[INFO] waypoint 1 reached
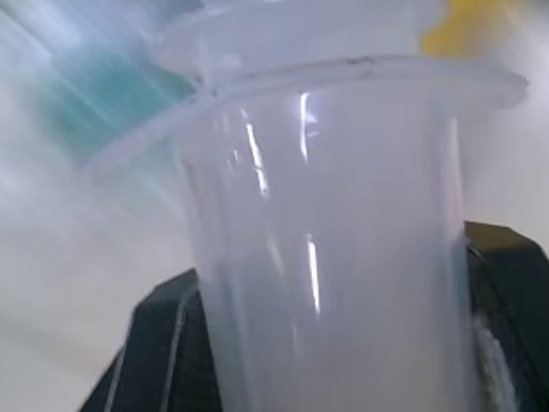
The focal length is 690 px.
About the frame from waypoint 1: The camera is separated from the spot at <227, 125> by 7.7 cm.
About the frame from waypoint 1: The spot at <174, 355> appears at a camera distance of 7.3 cm.
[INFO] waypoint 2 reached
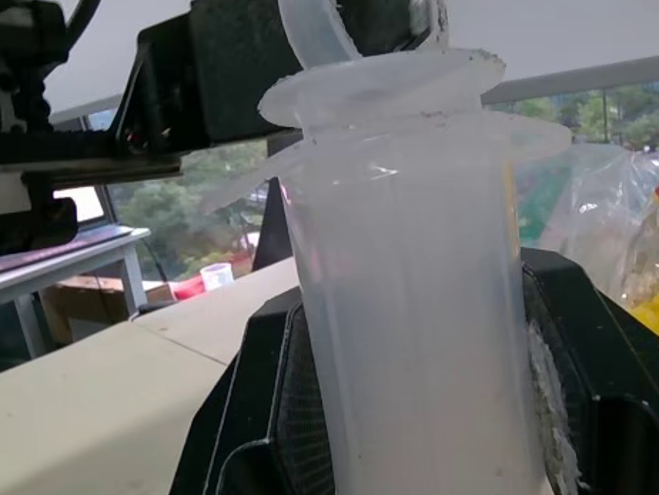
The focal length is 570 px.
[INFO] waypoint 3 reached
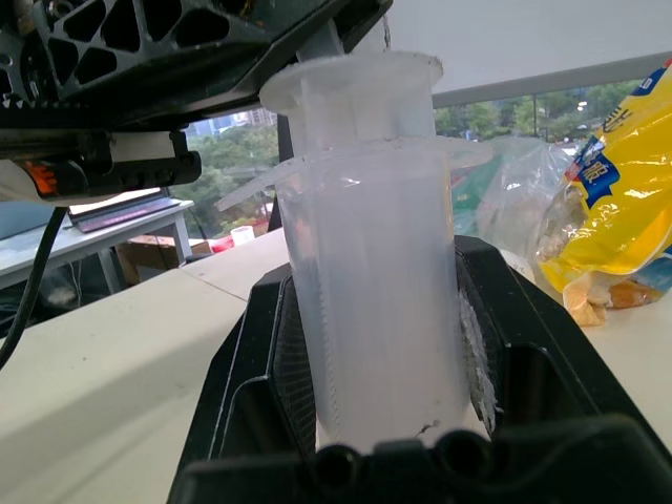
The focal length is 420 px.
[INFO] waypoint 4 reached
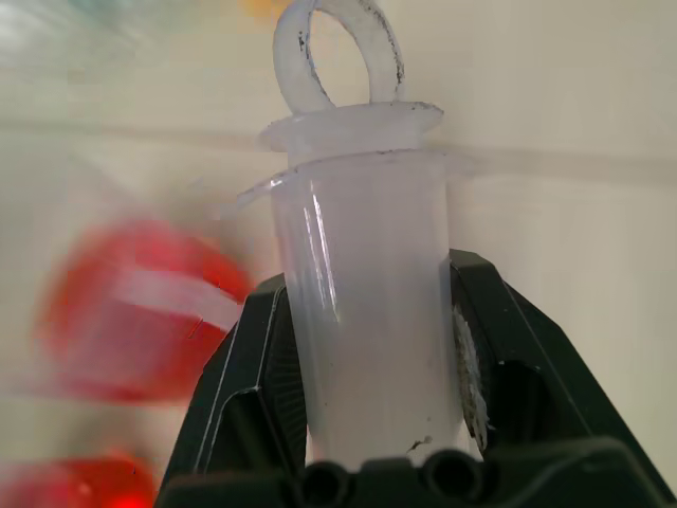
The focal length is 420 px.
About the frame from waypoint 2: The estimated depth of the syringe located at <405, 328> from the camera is 7.4 cm.
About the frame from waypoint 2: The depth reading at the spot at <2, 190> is 10.5 cm.
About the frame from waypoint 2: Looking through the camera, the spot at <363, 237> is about 7.3 cm away.
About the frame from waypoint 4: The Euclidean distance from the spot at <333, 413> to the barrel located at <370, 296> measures 2.4 cm.
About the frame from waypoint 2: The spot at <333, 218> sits 7.4 cm from the camera.
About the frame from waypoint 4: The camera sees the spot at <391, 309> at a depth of 7.6 cm.
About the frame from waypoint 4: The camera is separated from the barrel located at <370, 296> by 7.6 cm.
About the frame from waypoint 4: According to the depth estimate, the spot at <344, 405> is 7.9 cm from the camera.
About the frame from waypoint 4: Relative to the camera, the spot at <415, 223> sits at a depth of 7.5 cm.
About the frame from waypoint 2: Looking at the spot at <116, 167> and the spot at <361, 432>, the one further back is the spot at <116, 167>.
